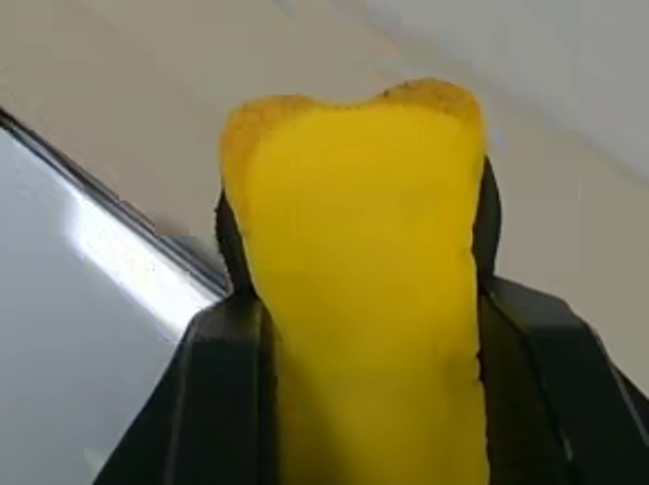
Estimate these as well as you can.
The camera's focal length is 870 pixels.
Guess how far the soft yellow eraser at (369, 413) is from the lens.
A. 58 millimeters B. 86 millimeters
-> B. 86 millimeters
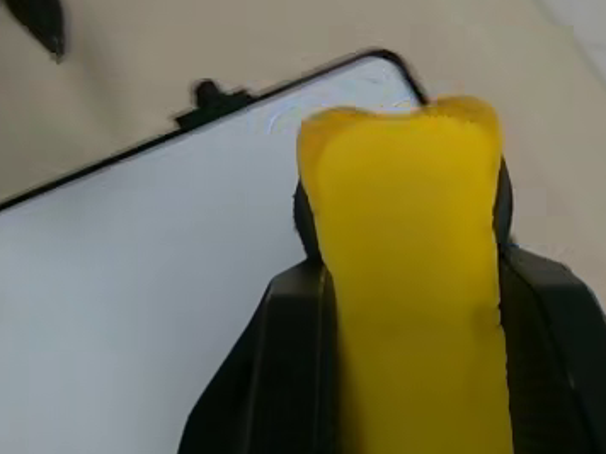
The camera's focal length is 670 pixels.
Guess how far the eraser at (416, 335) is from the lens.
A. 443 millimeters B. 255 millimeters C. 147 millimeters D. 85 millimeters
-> D. 85 millimeters
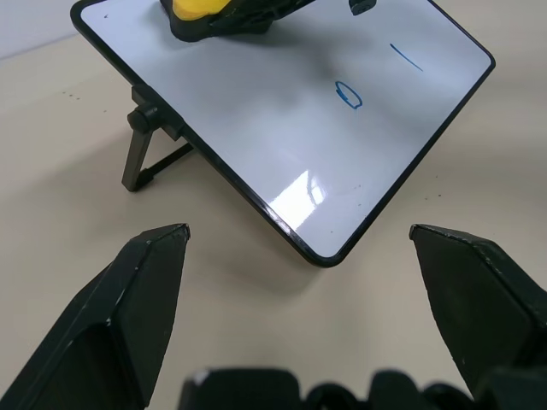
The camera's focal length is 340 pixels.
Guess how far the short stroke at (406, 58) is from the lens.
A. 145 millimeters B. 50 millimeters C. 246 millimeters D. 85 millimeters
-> C. 246 millimeters
